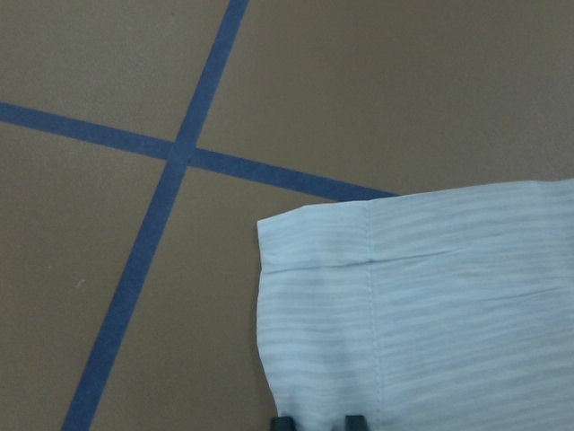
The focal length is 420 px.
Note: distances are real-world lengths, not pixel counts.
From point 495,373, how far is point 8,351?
0.617 ft

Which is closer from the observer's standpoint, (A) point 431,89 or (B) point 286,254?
(B) point 286,254

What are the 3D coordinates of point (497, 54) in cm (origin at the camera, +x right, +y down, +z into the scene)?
(11.0, -8.5, 21.7)

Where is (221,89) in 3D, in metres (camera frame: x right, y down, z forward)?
(-0.033, -0.063, 0.206)

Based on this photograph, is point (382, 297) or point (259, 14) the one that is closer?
point (382, 297)

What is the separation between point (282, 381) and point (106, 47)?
0.183 meters

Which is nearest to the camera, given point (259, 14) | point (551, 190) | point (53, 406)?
point (53, 406)

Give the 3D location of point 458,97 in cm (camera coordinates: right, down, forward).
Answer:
(8.5, -6.0, 20.7)

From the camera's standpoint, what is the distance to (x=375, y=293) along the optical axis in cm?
17.0

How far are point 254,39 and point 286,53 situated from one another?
0.019m

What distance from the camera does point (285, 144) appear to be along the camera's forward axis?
0.196 meters

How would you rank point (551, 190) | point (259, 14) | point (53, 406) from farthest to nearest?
point (259, 14)
point (551, 190)
point (53, 406)

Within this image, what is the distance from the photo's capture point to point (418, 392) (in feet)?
0.514

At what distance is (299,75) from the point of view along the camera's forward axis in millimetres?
209

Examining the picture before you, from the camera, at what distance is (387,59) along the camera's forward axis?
21.4 centimetres

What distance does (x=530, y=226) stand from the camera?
0.182 m

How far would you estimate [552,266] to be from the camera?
0.577 feet

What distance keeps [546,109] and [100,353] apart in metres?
0.231

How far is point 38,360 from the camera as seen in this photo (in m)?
0.160

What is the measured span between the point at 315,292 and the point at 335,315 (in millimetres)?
12

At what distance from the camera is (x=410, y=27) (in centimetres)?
22.2

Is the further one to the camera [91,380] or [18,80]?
[18,80]

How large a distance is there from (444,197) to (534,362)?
0.074m
